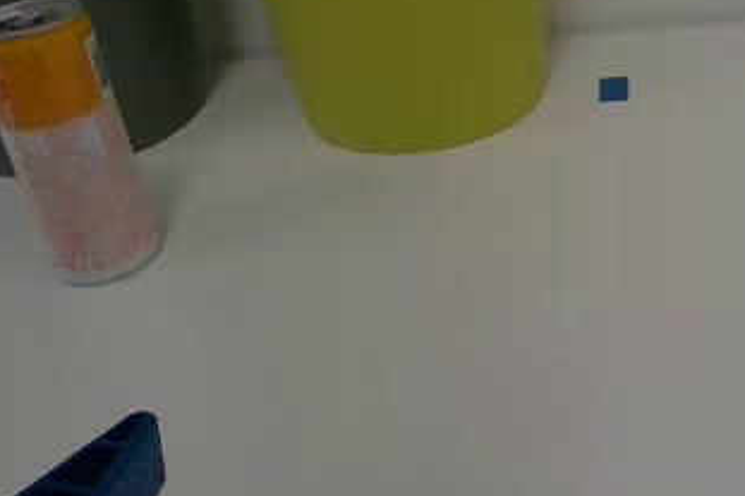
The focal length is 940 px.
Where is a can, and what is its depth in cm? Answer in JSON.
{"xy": [65, 135], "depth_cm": 42.4}
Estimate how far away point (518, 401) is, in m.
0.363
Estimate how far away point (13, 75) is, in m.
0.406
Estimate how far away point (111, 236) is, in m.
0.453
